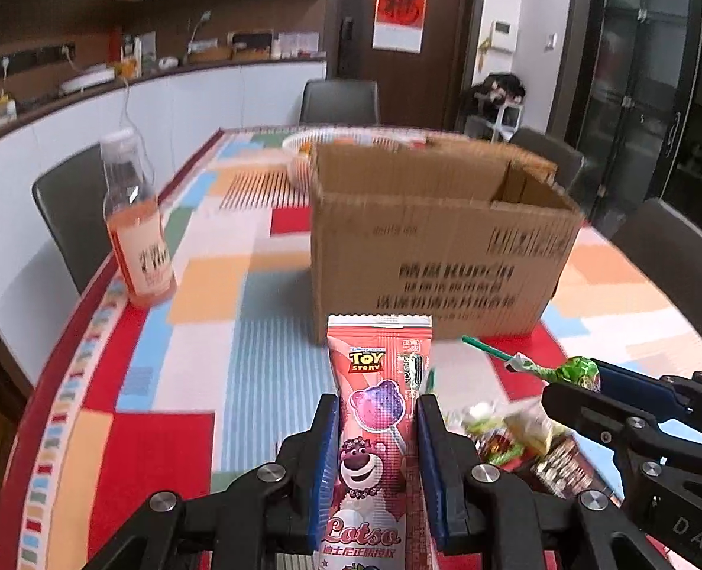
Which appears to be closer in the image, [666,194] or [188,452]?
[188,452]

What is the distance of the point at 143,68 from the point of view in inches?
61.19

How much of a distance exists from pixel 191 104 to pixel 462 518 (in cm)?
219.5

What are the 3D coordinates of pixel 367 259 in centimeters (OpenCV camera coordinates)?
(1.3, -1.9, 27.8)

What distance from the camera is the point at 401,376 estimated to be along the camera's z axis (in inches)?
4.78

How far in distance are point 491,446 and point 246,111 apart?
2.052 metres

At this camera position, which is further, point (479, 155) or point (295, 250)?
point (295, 250)

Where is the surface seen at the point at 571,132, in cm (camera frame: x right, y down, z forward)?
(122.5, -89.9, 166.3)

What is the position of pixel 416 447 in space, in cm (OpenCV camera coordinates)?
(2.0, 5.2, 10.7)

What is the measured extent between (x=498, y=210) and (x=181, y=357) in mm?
308

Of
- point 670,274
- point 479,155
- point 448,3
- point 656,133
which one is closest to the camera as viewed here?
point 479,155

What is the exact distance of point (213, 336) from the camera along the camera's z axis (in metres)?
0.344

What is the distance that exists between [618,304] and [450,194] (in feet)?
0.980

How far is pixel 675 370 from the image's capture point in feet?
1.028

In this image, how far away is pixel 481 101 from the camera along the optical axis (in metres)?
2.068

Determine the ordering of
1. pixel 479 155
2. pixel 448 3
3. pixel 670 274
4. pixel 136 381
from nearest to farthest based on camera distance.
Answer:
pixel 136 381 < pixel 479 155 < pixel 670 274 < pixel 448 3

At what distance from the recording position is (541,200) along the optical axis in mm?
336

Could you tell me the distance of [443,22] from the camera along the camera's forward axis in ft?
6.512

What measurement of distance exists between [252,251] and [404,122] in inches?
91.31

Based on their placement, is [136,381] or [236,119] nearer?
[136,381]

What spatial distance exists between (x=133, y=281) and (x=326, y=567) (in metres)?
0.366

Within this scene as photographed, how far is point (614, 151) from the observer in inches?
54.11

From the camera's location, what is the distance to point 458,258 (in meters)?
0.284
